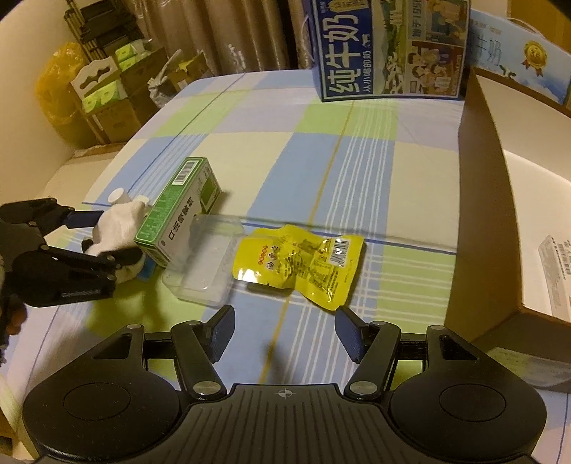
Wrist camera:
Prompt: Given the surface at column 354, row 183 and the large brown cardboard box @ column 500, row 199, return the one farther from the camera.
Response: surface at column 354, row 183

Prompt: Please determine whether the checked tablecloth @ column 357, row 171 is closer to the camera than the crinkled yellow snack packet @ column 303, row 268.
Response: no

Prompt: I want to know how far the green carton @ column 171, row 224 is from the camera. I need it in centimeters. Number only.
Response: 23.5

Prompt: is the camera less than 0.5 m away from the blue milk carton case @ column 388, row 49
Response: yes

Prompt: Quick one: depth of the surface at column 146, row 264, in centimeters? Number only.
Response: 25.9

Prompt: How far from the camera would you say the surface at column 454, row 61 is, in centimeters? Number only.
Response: 31.3

